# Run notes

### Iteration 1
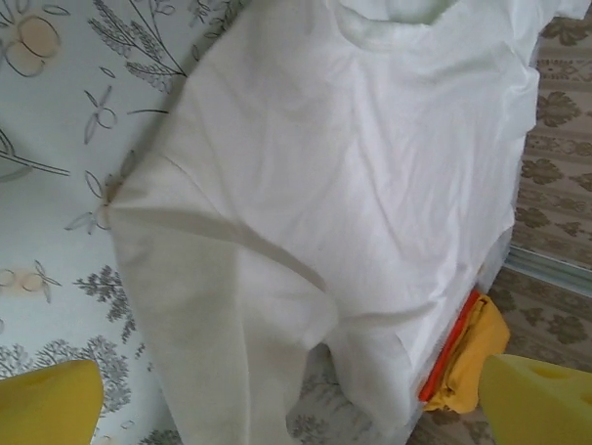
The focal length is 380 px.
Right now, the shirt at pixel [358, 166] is 0.20 meters from the gripper tips.

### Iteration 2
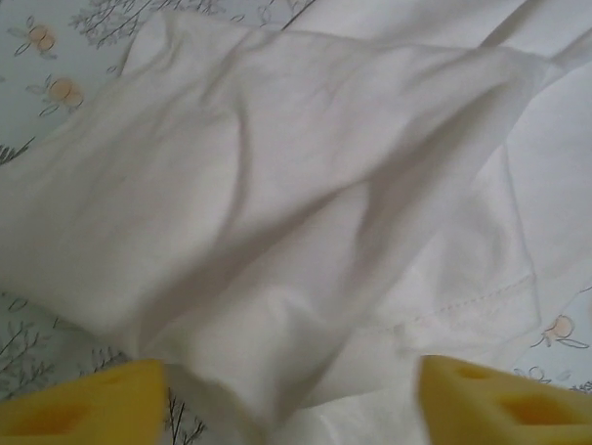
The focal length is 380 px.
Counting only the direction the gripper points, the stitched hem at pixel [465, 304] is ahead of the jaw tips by 0.06 meters.

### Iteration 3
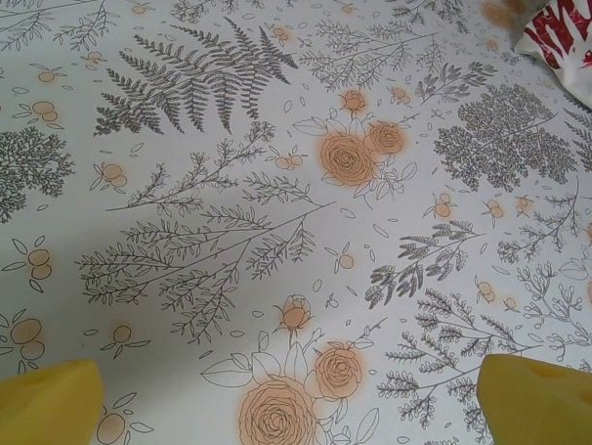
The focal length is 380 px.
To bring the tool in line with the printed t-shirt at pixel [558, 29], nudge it right.

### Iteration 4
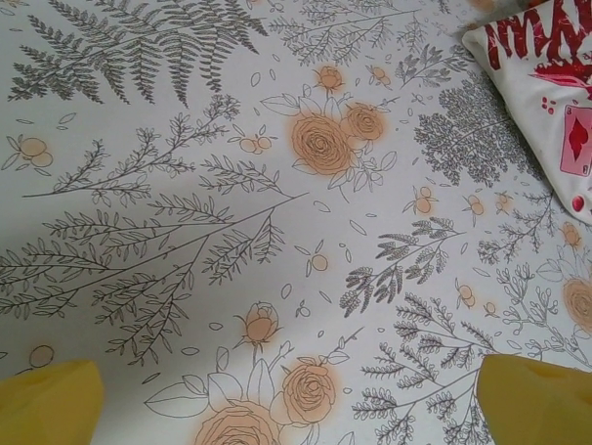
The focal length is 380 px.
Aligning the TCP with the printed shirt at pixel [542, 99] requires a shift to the right.

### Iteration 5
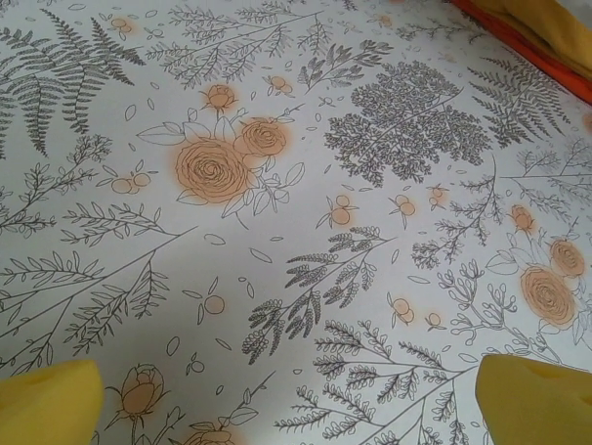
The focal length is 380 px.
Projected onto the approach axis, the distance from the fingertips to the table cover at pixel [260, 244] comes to 0.11 meters.
